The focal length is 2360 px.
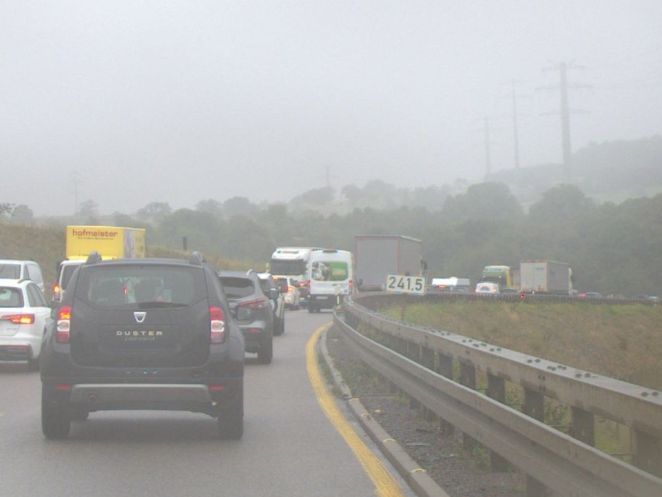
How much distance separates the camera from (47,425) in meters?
19.9

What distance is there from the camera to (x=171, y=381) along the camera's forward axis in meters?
19.9

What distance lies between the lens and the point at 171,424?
65.7 ft

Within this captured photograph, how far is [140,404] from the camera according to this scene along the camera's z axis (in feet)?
65.9

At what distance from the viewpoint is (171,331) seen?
19973mm

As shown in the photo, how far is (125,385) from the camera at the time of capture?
20.0m
